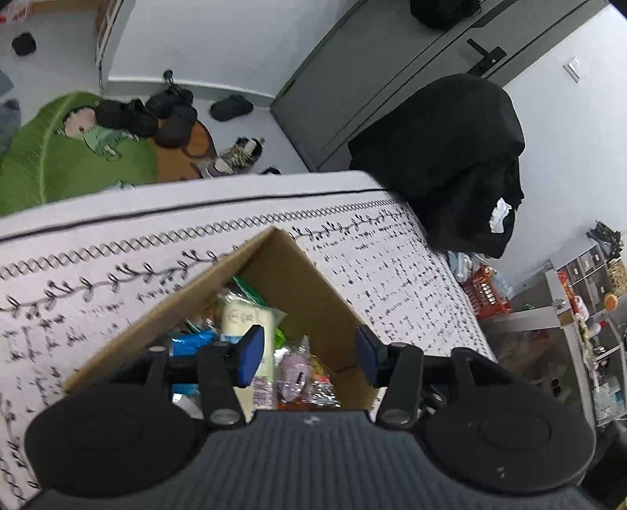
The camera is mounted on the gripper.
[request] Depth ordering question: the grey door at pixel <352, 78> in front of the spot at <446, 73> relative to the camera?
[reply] No.
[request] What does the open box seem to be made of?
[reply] It seems to be made of brown cardboard.
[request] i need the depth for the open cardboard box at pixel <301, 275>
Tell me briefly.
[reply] In camera coordinates, the open cardboard box at pixel <301, 275> has a depth of 253 mm.
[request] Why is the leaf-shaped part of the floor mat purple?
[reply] It's green, not purple.
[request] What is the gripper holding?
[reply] Nothing, it seems
